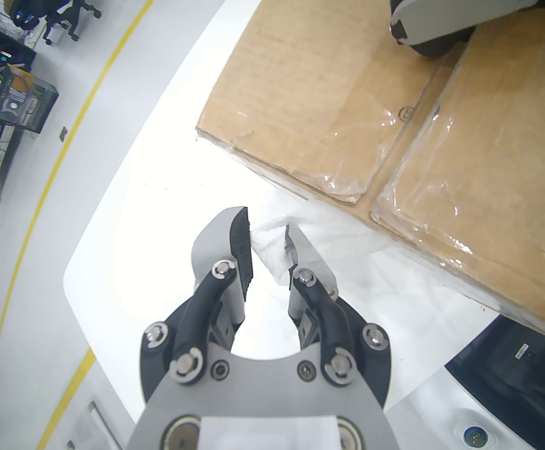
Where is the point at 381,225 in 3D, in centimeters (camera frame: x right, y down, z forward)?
(5.5, 0.0, 9.5)

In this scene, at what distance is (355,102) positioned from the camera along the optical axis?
101 millimetres

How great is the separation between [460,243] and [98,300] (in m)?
0.564

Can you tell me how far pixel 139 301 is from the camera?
1.206ft

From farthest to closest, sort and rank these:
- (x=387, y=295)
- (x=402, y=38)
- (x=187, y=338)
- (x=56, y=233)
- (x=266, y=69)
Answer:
(x=56, y=233), (x=387, y=295), (x=266, y=69), (x=402, y=38), (x=187, y=338)

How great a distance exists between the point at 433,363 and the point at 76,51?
122.10 inches

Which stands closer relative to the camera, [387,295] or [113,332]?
[387,295]

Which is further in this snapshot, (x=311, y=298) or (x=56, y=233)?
(x=56, y=233)

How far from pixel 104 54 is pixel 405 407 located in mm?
2908

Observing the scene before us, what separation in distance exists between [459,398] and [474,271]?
588 millimetres

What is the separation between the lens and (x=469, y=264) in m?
0.076

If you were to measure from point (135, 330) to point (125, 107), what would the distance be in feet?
5.252

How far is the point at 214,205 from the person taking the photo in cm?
32.2

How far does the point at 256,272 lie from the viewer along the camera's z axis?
292mm

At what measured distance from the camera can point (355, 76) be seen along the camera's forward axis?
101mm

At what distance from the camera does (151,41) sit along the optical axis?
4.334 ft

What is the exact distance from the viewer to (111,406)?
1.206m

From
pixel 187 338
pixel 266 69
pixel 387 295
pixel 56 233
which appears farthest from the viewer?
pixel 56 233

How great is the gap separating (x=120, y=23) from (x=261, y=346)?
249.8 centimetres

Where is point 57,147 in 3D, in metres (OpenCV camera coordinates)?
(-1.834, -0.694, 1.652)

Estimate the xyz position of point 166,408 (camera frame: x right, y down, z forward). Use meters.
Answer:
(-0.026, 0.048, 0.051)

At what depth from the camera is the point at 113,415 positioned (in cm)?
119.8

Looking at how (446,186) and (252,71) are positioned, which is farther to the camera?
(252,71)
